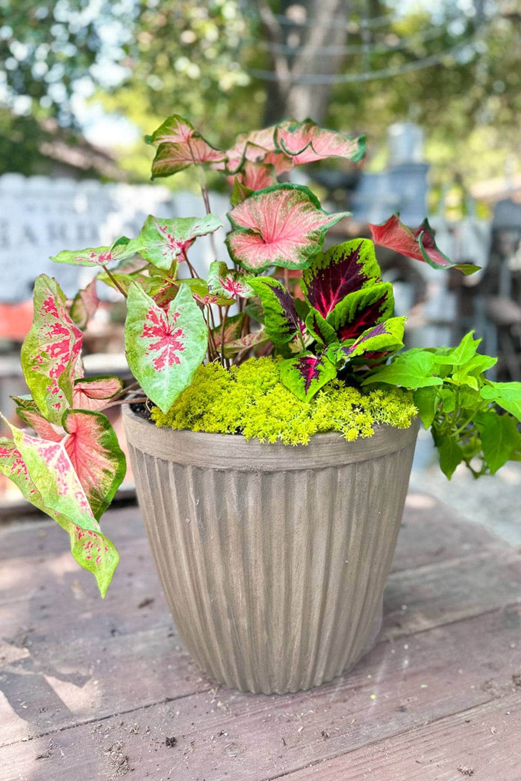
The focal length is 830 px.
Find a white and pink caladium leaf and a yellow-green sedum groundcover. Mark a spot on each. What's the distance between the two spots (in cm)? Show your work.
White and pink caladium leaf: at (51, 351), depth ≈ 100.4 cm
Yellow-green sedum groundcover: at (279, 407), depth ≈ 102.6 cm
Difference across the image ≈ 28.4 cm
Depth difference = 102.6 − 100.4 = 2.2 cm
Straight-line distance = √(difference across the image² + depth difference²) = √(28.4² + 2.2²) = 28.5 cm
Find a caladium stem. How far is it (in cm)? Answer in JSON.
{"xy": [222, 335], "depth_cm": 115.0}
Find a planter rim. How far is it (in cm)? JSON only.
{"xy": [261, 451], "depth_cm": 100.2}
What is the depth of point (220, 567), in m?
1.07
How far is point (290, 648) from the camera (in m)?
1.12
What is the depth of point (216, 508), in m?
1.04
